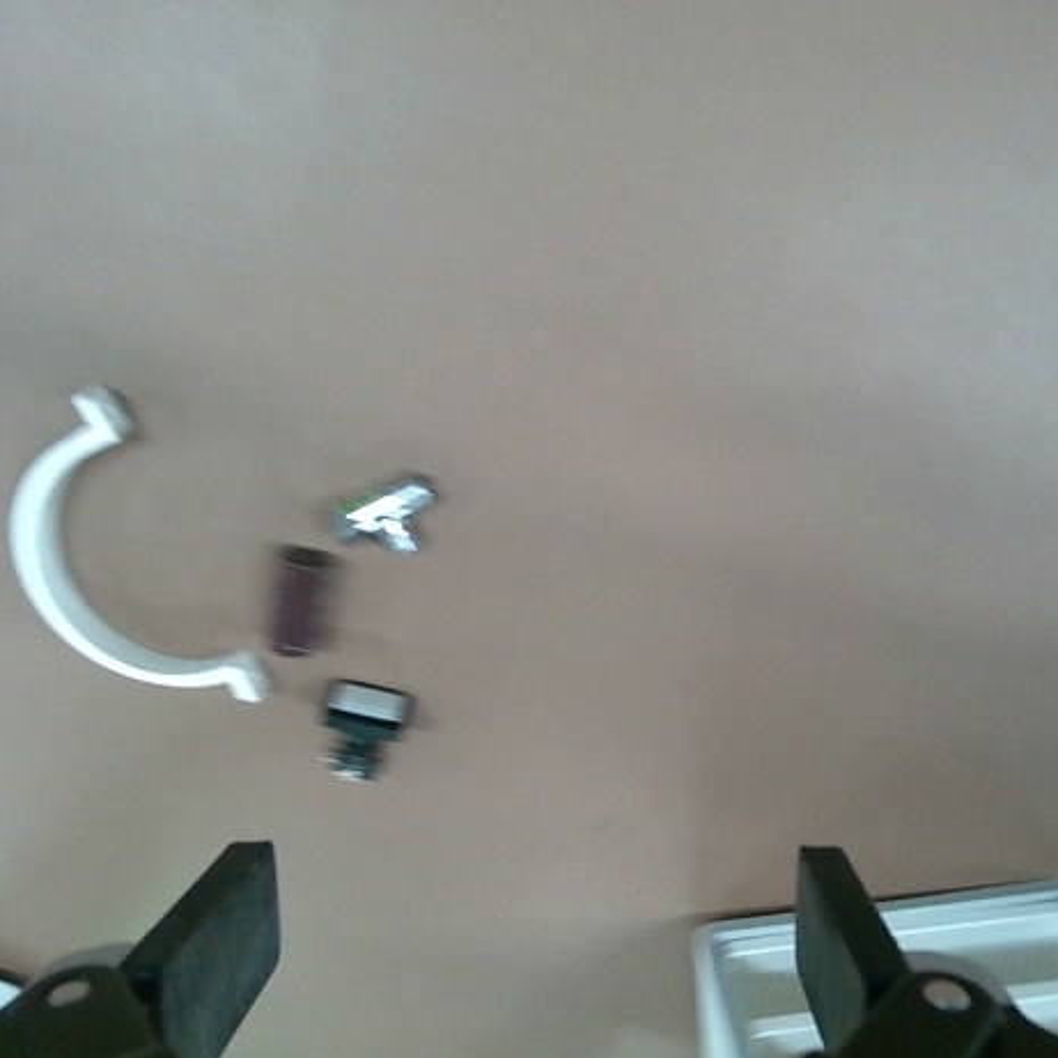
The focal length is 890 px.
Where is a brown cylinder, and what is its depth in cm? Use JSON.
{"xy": [299, 597], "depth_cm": 51.9}
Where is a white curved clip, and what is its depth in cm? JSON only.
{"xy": [37, 547], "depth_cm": 50.9}
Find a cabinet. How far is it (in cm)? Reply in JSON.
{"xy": [1027, 946], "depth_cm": 63.9}
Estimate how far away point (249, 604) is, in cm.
54.3
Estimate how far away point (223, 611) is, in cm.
54.4
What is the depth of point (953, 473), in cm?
53.5
